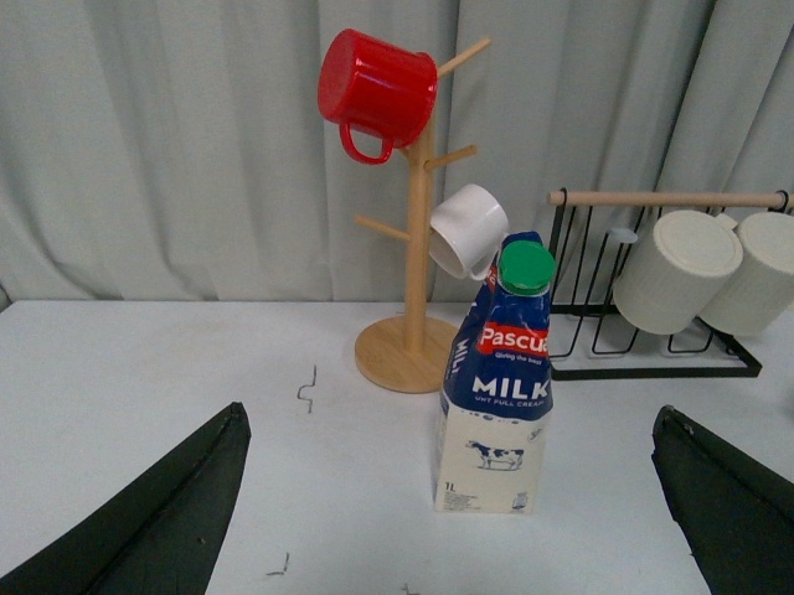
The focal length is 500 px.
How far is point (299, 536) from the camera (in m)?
0.355
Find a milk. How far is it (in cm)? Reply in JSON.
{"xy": [496, 372], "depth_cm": 29.2}
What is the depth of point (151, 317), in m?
0.590
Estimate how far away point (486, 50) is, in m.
0.441
